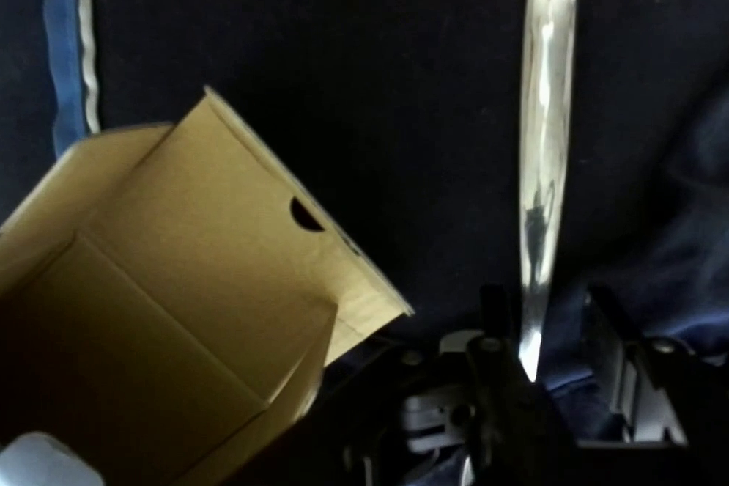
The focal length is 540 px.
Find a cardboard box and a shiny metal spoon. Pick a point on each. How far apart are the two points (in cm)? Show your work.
Cardboard box: at (168, 306), depth: about 17.6 cm
Shiny metal spoon: at (553, 112), depth: about 16.0 cm
Difference in the image plane: about 13.6 cm
Depth difference = 17.6 - 16.0 = 1.6 cm
Total distance = sqrt(difference in the image plane^2 + depth difference^2) = sqrt(13.6^2 + 1.6^2) = 13.7 cm
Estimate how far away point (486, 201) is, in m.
0.171
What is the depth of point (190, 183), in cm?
16.2
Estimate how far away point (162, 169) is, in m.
0.161
